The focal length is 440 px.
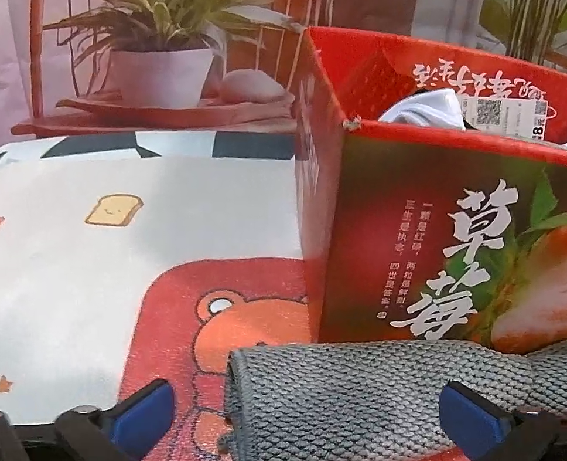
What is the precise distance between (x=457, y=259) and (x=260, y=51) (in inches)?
17.39

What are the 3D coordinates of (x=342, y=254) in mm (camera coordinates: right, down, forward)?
(23, 9, 166)

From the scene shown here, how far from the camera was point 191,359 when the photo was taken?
0.207 meters

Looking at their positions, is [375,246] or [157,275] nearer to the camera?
[375,246]

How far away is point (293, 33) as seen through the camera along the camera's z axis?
509 millimetres

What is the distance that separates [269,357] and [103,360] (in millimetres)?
93

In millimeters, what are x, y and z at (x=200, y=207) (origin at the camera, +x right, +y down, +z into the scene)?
(-62, -17, 320)

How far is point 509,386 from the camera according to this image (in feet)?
0.548

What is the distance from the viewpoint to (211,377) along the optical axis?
0.200 metres

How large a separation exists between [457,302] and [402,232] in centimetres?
4.9

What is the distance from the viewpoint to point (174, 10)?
48.4cm

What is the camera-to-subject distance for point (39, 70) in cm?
51.1

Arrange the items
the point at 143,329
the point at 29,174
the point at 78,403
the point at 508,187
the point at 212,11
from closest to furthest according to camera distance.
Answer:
the point at 508,187 → the point at 78,403 → the point at 143,329 → the point at 29,174 → the point at 212,11

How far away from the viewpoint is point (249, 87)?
0.551 meters

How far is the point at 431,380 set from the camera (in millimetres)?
169

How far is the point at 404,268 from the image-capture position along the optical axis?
0.169 m

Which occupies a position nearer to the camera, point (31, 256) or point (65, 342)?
point (65, 342)

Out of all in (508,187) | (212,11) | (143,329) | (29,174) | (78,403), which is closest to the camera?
(508,187)

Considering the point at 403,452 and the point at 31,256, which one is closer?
the point at 403,452

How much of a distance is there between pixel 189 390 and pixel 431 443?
0.370ft

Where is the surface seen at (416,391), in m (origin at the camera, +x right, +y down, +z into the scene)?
(0.055, 0.066, 0.165)

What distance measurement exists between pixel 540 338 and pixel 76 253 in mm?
291

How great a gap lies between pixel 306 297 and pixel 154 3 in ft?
1.440
